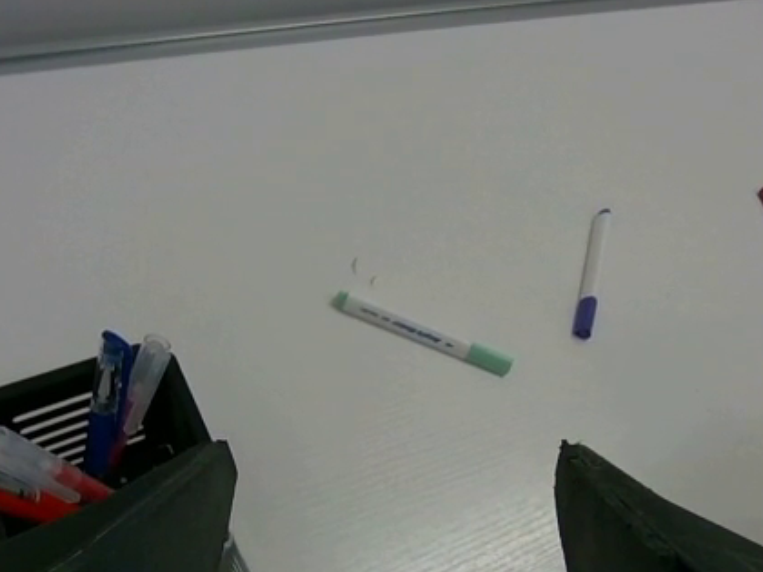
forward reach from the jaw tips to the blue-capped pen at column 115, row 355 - 11.0 cm.
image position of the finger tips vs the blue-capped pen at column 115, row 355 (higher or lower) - Lower.
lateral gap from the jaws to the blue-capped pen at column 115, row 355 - Left 11.6 cm.
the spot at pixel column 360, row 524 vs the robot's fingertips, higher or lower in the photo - Lower.
